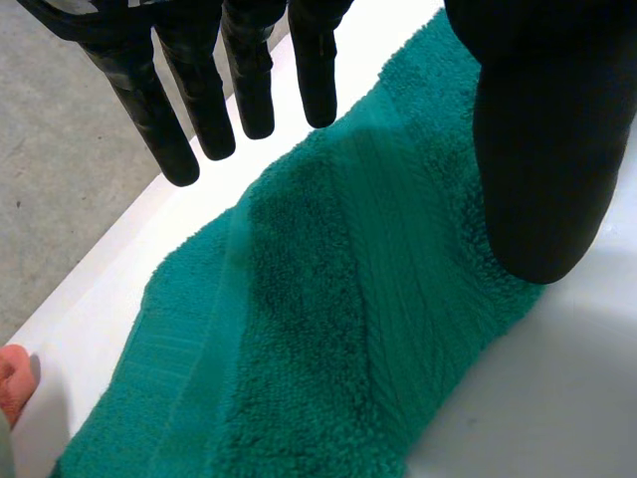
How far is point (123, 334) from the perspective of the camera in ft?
0.87

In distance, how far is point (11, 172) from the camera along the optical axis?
0.48m

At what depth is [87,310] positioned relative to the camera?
0.35m

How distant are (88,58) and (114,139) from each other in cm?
10.6

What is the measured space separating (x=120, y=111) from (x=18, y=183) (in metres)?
0.16

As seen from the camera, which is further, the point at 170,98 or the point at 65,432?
the point at 170,98

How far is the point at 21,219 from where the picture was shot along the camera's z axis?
0.49m

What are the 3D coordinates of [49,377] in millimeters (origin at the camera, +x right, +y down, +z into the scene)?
(-209, 105, 299)

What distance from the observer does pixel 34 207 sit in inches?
19.68

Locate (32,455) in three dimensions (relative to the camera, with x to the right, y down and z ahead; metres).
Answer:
(-0.169, 0.126, 0.229)

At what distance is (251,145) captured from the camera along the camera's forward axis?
35.5 centimetres

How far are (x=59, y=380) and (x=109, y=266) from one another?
0.15 m

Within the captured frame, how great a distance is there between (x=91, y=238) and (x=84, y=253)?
0.02 metres

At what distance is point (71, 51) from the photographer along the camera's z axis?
0.50 metres

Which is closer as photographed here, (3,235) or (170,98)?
(3,235)

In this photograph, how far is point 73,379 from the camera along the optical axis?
0.27 meters

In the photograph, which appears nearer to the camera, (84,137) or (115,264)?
(115,264)
